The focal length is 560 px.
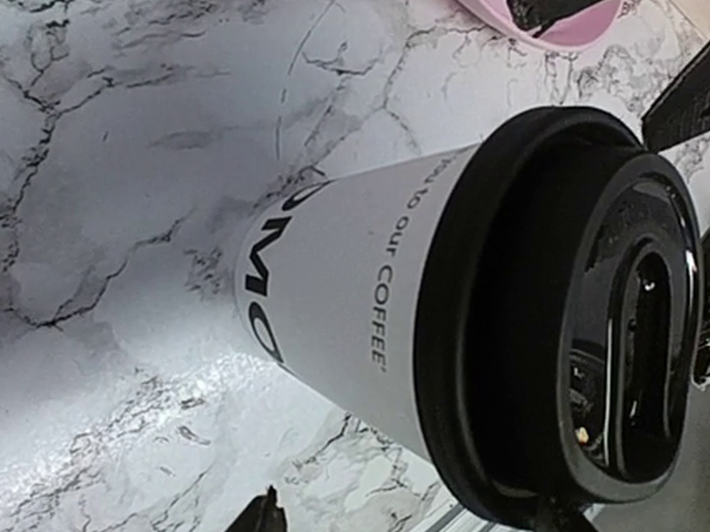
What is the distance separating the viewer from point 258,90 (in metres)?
0.180

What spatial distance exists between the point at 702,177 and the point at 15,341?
1.631 feet

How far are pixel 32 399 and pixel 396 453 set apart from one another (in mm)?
145

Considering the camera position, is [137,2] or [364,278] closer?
[364,278]

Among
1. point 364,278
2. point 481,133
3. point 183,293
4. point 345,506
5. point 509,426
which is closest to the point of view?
point 509,426

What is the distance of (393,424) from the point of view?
10.6cm

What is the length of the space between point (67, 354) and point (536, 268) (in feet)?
0.436

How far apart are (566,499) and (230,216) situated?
0.130 meters

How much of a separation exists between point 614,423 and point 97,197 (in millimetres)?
145

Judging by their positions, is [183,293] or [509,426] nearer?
[509,426]

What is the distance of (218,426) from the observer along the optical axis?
0.591 ft

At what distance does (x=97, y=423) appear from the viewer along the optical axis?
6.14 inches

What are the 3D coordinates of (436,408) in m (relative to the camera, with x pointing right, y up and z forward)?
(0.013, -0.023, 0.089)

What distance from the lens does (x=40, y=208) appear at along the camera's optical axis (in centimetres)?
14.3

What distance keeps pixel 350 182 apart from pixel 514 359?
0.235 ft

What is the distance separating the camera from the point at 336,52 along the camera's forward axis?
0.643ft

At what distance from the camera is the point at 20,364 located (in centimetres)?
14.2

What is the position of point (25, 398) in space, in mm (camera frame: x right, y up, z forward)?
(-96, -39, 143)

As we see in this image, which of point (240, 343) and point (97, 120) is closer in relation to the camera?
point (97, 120)

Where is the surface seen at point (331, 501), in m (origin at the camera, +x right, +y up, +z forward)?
(-0.010, -0.093, 0.209)

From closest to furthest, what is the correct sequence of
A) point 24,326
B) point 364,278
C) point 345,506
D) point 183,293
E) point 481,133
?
1. point 364,278
2. point 24,326
3. point 183,293
4. point 345,506
5. point 481,133

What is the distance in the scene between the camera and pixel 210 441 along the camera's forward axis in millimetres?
179

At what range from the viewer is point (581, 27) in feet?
0.858
